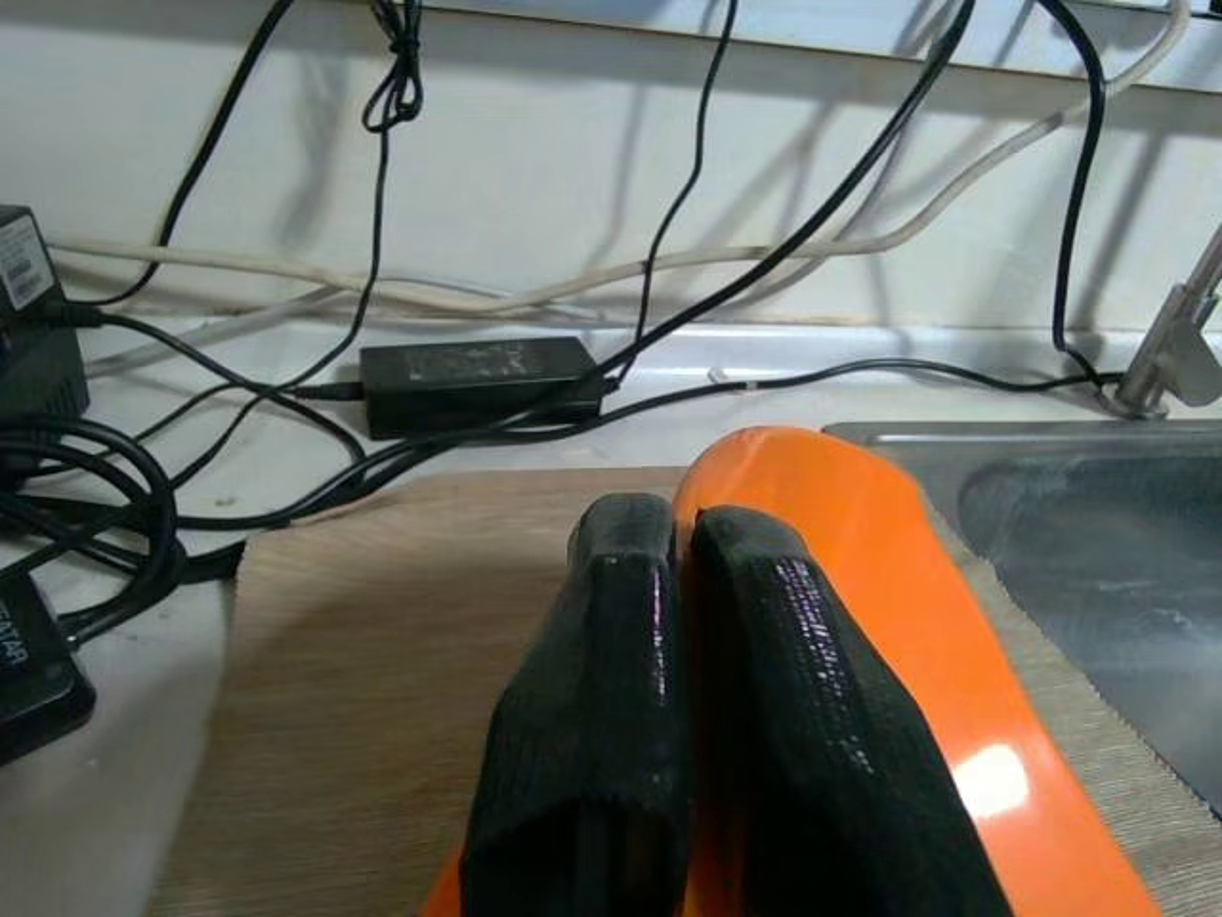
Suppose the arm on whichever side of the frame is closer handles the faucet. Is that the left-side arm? No
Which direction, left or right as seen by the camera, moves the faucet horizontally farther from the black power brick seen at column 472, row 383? Right
